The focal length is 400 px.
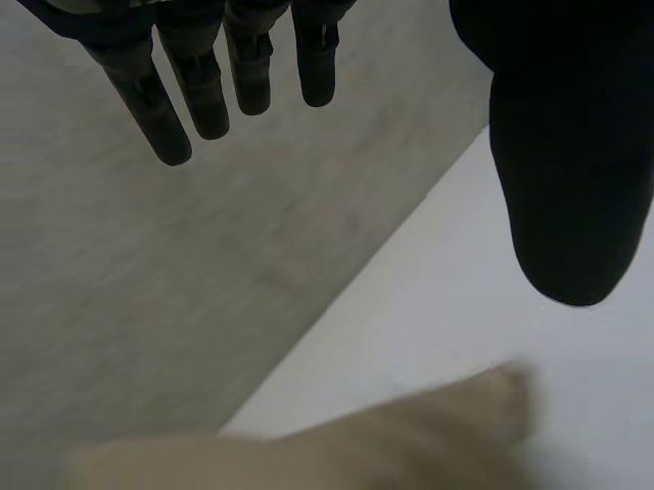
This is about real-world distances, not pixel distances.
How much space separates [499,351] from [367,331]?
20.8 centimetres

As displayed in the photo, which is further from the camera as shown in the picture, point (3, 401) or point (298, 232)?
point (298, 232)

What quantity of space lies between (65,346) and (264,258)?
0.29m

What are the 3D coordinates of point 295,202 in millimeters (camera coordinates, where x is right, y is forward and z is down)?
(-55, 682, -78)

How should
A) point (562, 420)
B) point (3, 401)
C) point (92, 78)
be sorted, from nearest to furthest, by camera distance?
point (562, 420)
point (3, 401)
point (92, 78)

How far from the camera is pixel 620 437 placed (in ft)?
0.66

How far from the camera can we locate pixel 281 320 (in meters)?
0.65

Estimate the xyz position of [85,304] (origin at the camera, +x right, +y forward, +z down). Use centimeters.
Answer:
(-32.7, 53.6, 7.6)

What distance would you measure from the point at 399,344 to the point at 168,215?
1.271 ft

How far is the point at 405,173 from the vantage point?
31.02 inches

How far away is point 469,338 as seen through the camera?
1.134 ft

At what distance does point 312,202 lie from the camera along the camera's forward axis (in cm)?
69.6

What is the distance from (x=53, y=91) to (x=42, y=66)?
35 mm

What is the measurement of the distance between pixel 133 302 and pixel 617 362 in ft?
1.81

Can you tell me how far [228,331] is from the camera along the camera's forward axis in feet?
2.01

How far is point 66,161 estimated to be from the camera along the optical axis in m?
0.55

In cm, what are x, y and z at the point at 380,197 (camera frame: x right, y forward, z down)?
(9.9, 75.7, -9.6)

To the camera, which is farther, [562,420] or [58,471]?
[58,471]

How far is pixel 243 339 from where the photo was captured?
24.41 inches

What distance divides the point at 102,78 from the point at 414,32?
608 millimetres

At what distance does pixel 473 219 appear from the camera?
1.771ft

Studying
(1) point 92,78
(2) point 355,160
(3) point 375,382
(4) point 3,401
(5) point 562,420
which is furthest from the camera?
(2) point 355,160

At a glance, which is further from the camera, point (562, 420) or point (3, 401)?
point (3, 401)
